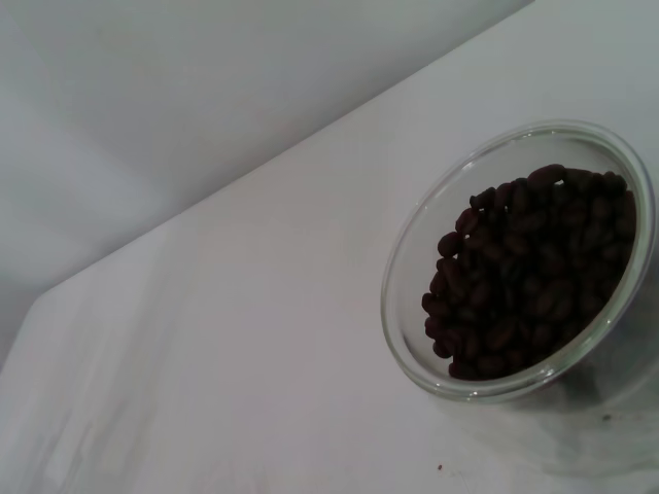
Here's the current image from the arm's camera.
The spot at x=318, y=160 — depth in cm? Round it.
45 cm.
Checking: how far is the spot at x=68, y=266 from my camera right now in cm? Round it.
73 cm.
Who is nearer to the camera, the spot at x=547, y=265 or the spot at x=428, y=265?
The spot at x=547, y=265.
